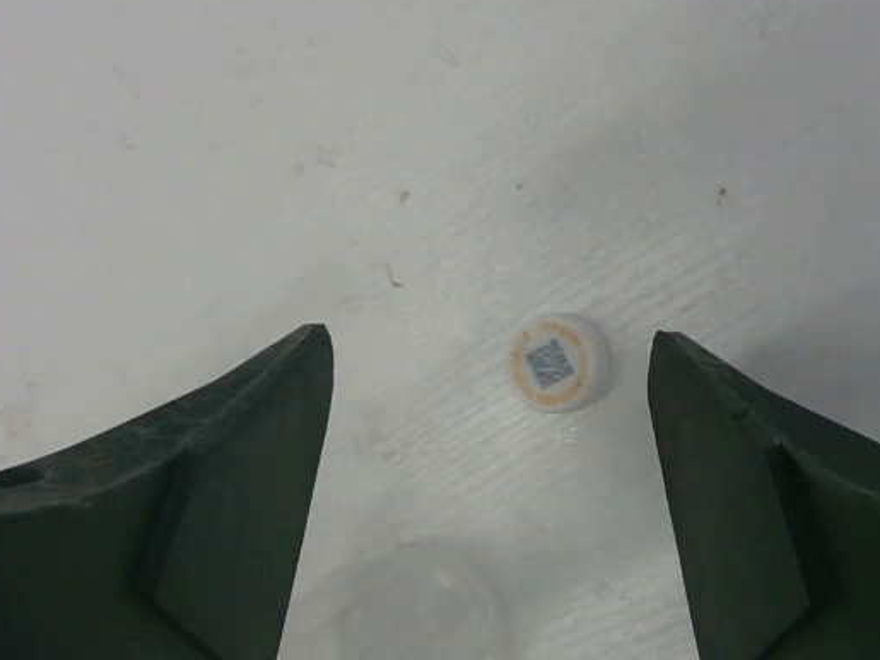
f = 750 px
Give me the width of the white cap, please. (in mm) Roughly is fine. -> 31
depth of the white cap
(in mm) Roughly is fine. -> 229
